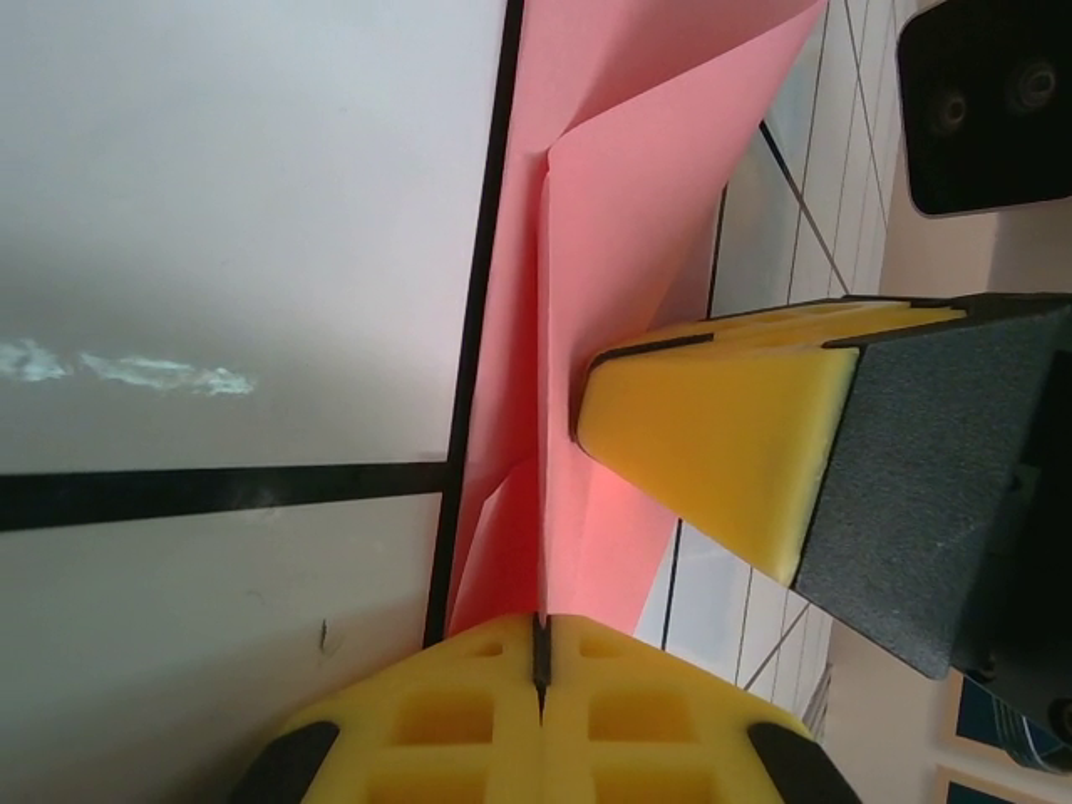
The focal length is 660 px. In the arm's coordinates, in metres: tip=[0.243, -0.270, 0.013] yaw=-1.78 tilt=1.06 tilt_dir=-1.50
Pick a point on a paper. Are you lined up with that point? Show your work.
Paper: pixel (642, 96)
Going straight down, the gripper lands at: (490, 629)
Offset right in the image ≈ 0.036 m
Offset up in the image ≈ 0.080 m
Image right, in the arm's axes = (cos(yaw), sin(yaw)) = (cos(-1.78), sin(-1.78)) = (-0.208, -0.978)
Image up, in the arm's axes = (-sin(yaw), cos(yaw)) = (0.978, -0.208)
Move = offset right · image right + offset up · image up = 0.036 · (-0.208, -0.978) + 0.080 · (0.978, -0.208) = (0.071, -0.052) m
Goal = tip + move = (0.243, -0.270) + (0.071, -0.052) = (0.314, -0.322) m
Length of the move = √(0.071² + (-0.052)²) = 0.088 m
Lined up (within 0.02 m)? 0.088 ≥ 0.02, so no
